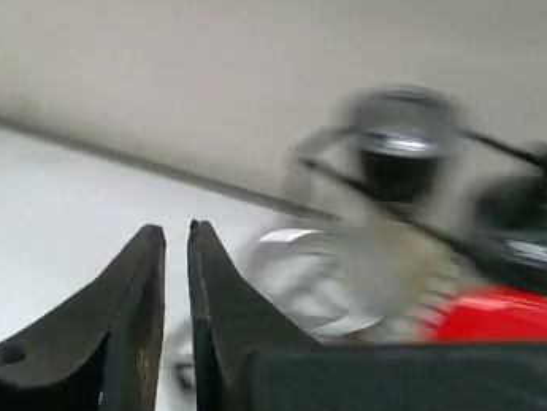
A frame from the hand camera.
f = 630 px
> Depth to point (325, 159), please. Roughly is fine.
about 648 mm
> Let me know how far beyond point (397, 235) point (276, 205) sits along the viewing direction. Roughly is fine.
about 340 mm
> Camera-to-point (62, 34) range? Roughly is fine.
about 705 mm
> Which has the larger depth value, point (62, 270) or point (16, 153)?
point (16, 153)
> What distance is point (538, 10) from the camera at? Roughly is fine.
about 468 mm
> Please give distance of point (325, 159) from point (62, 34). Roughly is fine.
about 342 mm
